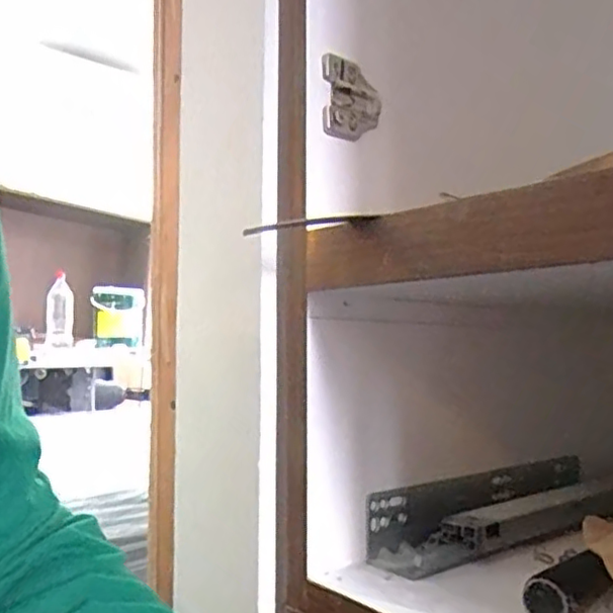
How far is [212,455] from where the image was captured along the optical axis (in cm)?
49.9

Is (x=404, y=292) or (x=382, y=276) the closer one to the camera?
(x=382, y=276)

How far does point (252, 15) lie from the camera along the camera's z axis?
45.2 cm

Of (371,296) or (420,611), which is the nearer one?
(420,611)

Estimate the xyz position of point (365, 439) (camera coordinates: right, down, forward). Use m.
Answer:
(0.040, 0.090, 0.446)

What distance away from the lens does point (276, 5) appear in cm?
43.9

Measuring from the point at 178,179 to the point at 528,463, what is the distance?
37.0 cm

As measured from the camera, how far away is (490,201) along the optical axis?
0.310 meters

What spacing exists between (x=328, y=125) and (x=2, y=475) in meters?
0.286

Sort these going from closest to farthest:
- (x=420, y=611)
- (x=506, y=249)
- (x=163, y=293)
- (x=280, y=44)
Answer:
(x=506, y=249), (x=420, y=611), (x=280, y=44), (x=163, y=293)

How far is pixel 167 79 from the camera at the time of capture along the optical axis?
0.546 metres

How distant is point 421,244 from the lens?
1.126ft

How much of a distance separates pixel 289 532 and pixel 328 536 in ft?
0.081

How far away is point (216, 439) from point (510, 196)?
0.294 metres

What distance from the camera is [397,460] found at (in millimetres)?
461

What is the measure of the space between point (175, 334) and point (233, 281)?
88 millimetres

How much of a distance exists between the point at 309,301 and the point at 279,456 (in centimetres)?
10.2

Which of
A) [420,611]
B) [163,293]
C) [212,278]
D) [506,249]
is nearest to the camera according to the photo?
[506,249]

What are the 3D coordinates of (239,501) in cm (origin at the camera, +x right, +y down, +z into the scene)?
(-5.0, 14.6, 49.2)

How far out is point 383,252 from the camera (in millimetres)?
367

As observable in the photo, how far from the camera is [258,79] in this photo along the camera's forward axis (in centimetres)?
44.6

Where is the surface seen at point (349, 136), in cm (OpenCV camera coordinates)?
(2.9, -11.5, 44.4)

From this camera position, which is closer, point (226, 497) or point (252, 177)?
point (252, 177)
